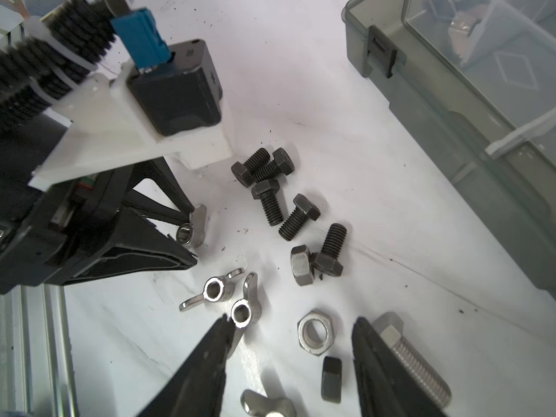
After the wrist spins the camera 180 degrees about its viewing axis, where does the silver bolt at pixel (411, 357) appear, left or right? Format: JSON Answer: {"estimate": "left"}
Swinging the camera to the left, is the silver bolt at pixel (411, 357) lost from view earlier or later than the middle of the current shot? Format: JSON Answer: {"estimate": "earlier"}
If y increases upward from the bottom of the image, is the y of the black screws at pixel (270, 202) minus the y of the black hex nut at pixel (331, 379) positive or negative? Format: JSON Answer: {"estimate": "positive"}
